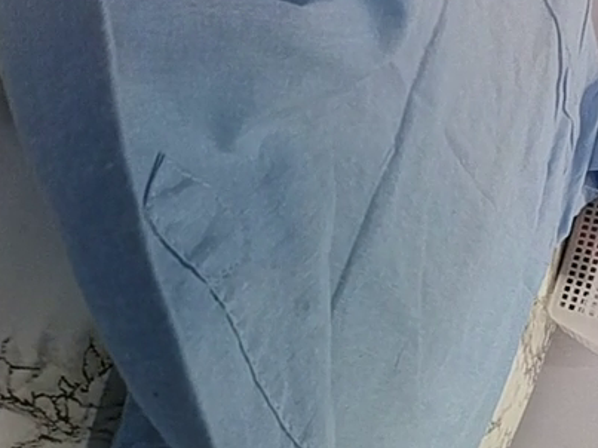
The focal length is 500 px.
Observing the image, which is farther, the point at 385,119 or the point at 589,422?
the point at 589,422

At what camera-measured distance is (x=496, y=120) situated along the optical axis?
11.44 inches

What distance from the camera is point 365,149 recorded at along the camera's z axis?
0.629 ft

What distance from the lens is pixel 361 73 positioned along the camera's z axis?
175 mm

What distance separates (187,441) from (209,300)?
0.140 feet

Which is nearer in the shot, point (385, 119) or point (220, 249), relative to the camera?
point (220, 249)

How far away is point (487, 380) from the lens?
41.0cm

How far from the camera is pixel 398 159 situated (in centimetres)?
20.8

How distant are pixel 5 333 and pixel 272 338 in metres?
0.09

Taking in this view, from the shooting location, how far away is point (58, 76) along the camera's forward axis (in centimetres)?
9.3

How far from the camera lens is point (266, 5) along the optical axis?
13.1 cm

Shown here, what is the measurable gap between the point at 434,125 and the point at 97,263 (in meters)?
0.17

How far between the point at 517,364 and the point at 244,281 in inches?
19.28

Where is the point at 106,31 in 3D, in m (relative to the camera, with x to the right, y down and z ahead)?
(-0.040, -0.040, 0.094)

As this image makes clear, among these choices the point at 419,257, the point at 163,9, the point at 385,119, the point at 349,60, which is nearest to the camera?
the point at 163,9

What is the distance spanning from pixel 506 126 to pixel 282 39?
0.726 ft

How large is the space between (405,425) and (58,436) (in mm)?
231

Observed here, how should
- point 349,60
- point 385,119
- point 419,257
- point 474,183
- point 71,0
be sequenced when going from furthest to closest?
point 474,183
point 419,257
point 385,119
point 349,60
point 71,0

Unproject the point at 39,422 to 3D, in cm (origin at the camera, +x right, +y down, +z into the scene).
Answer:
(-7.0, 5.1, 11.4)

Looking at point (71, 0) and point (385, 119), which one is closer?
point (71, 0)

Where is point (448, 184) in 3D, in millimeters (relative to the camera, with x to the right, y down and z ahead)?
(79, -22, 257)

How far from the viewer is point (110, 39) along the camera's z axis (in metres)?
0.10

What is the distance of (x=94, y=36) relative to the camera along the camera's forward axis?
0.305 feet
